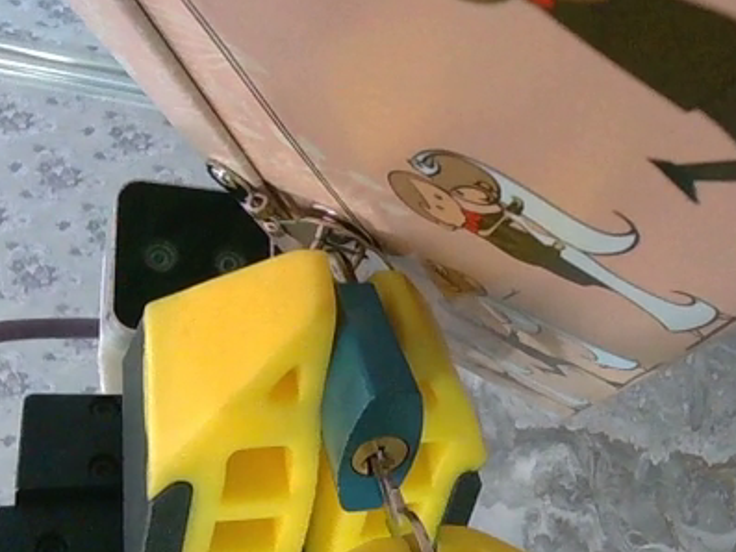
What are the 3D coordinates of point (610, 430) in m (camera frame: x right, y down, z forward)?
(0.111, 0.071, 0.323)

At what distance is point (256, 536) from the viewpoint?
113 millimetres

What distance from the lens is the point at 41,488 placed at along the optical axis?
0.498 ft

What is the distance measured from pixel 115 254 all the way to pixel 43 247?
0.671m

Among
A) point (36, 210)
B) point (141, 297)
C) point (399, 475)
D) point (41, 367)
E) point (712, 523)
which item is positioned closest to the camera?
point (399, 475)

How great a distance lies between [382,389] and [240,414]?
20mm

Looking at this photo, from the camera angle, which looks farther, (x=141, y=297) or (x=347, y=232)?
(x=141, y=297)

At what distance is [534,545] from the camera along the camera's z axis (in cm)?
38.8

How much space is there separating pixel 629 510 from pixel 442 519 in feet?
0.674

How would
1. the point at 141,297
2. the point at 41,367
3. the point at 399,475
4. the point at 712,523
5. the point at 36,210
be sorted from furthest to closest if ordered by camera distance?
the point at 36,210 > the point at 41,367 > the point at 712,523 > the point at 141,297 > the point at 399,475

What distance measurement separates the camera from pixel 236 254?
0.667 ft

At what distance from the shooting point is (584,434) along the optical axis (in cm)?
34.9

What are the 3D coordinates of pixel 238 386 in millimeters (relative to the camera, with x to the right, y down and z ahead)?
(-18, 15, 101)

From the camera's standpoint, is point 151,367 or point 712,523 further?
point 712,523

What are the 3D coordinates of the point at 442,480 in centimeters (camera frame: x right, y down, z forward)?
(1.2, 3.4, 11.7)

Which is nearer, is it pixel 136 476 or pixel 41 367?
pixel 136 476

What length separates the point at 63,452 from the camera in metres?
0.158

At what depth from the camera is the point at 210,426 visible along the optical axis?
10.0 cm

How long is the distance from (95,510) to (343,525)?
0.221 ft

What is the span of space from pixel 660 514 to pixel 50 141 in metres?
0.772

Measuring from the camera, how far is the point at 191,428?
0.332 ft

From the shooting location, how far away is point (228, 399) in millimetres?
101

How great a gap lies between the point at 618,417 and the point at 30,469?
24.6 centimetres
